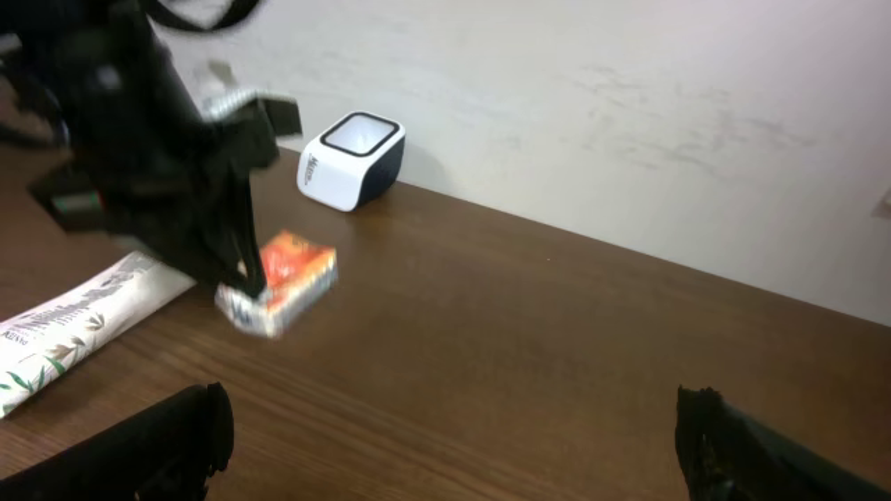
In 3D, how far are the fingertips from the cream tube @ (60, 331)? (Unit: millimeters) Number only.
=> 291
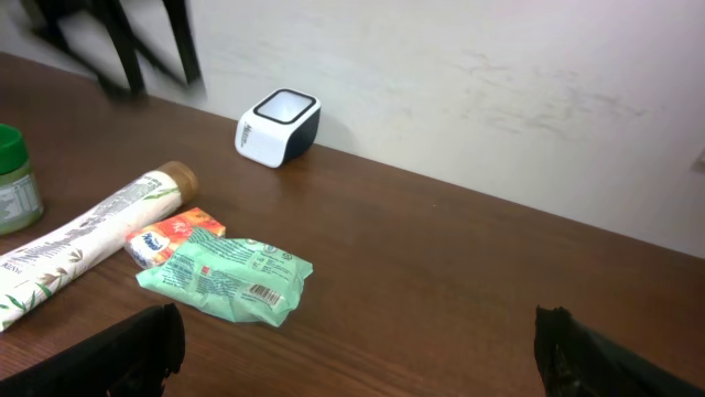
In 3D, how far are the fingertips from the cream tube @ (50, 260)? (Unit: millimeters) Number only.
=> 291
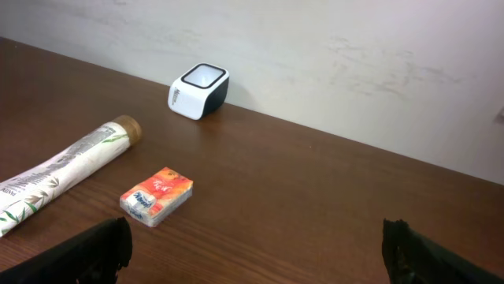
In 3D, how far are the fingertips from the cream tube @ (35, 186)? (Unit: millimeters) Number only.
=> 291
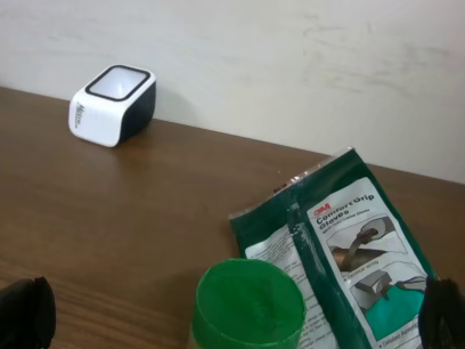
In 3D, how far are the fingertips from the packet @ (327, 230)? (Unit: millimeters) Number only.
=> 215
